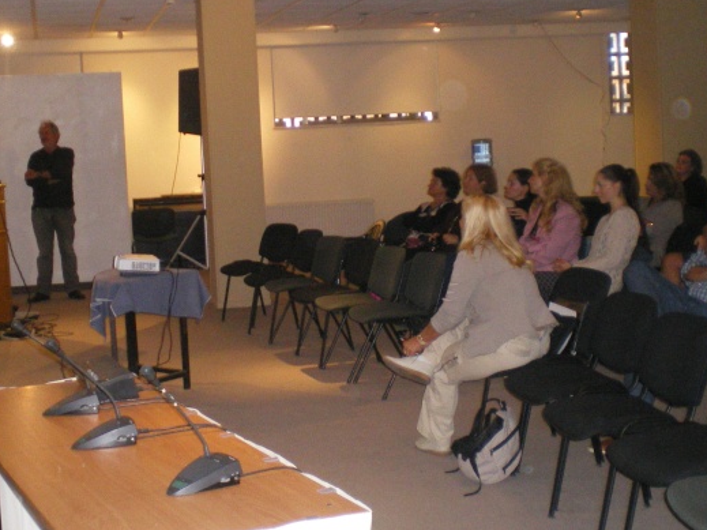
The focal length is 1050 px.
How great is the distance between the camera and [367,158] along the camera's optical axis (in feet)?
47.2

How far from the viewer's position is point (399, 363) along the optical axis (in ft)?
18.2

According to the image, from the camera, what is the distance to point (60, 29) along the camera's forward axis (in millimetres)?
12400

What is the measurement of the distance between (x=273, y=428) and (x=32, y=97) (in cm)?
763

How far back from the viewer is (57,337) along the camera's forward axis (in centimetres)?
927

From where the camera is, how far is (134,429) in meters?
3.04

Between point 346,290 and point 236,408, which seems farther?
point 346,290

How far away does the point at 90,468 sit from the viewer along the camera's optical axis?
9.24ft

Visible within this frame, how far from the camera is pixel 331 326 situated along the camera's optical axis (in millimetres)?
9754

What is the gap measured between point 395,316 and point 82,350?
321 centimetres

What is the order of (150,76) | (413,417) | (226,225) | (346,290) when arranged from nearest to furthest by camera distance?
(413,417) < (346,290) < (226,225) < (150,76)

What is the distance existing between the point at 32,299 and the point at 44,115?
7.34 feet

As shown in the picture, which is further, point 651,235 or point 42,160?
point 42,160

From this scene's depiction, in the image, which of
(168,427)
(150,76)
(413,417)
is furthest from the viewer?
(150,76)

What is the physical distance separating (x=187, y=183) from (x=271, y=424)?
322 inches

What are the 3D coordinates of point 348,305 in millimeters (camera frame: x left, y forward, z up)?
(38, 7180, -279)

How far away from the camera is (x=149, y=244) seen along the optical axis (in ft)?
44.2

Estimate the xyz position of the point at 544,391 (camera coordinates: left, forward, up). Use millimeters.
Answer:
(-854, 4736, -567)

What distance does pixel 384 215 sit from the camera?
14.5 m

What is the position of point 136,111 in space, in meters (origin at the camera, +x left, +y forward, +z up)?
(2.86, 13.76, 2.03)

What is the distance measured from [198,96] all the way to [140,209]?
2175mm

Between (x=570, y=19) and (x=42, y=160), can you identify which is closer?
(x=42, y=160)

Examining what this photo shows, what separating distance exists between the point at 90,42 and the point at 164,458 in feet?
37.7
